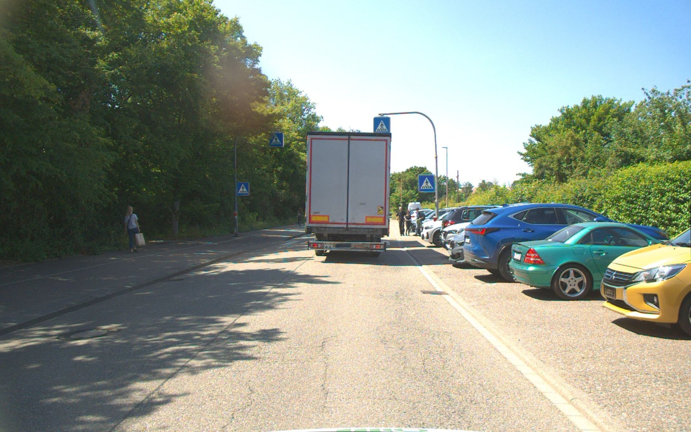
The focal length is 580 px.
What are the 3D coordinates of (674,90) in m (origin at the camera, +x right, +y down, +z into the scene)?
(18.16, -6.51, 32.67)

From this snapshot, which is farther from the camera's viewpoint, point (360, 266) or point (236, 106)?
point (236, 106)

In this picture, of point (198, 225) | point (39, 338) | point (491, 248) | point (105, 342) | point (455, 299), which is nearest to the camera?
point (105, 342)

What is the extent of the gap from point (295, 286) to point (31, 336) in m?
5.20

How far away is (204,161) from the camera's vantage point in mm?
31685

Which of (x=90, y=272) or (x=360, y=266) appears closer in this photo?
(x=90, y=272)

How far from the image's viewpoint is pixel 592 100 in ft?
152

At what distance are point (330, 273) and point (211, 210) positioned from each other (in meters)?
21.9

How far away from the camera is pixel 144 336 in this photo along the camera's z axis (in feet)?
23.7

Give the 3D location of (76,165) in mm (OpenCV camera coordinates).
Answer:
(-7902, -1305, 16715)

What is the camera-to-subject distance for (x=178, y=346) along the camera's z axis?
260 inches

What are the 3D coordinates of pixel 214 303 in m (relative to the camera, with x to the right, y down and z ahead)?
(-2.30, 1.46, 9.76)

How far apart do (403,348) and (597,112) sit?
141 ft

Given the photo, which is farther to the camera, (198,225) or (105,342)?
(198,225)

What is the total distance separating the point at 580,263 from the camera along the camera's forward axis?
33.5 ft

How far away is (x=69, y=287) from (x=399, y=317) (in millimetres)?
7296

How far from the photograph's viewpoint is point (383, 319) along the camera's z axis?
333 inches

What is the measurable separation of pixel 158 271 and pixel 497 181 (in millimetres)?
33964

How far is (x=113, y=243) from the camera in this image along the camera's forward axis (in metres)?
21.7

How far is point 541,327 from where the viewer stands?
7783 millimetres

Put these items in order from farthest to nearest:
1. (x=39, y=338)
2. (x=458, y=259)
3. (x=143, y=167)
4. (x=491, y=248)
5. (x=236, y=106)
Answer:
(x=236, y=106) → (x=143, y=167) → (x=458, y=259) → (x=491, y=248) → (x=39, y=338)

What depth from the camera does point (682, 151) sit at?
62.4 feet

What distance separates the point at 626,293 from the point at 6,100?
47.7ft
